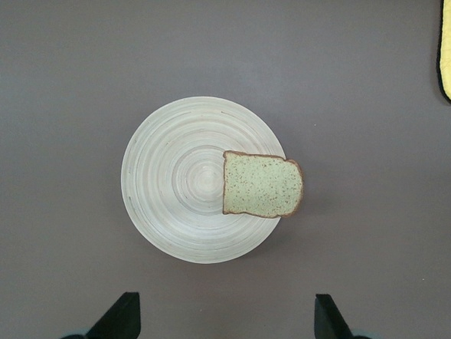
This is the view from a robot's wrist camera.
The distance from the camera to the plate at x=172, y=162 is 55 cm.
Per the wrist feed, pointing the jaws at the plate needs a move up.
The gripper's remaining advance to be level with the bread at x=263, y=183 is 36 cm.
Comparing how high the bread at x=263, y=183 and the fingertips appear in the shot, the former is higher.
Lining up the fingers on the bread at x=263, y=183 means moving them 4 cm right and 4 cm up.
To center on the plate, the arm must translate left.
